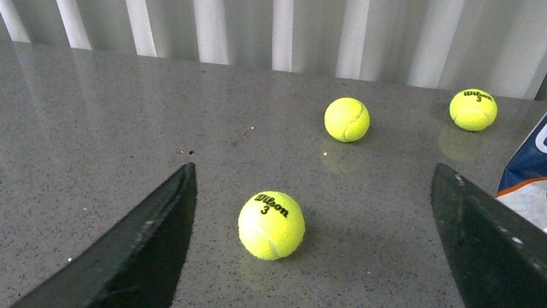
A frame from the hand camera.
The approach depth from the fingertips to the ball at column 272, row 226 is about 6.5in.
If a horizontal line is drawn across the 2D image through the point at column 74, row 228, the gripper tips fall above it.
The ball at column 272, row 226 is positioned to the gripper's left.
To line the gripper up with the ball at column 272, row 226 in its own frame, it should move 0.5in to the left and 8.2in down.
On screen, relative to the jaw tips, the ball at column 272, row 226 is lower.
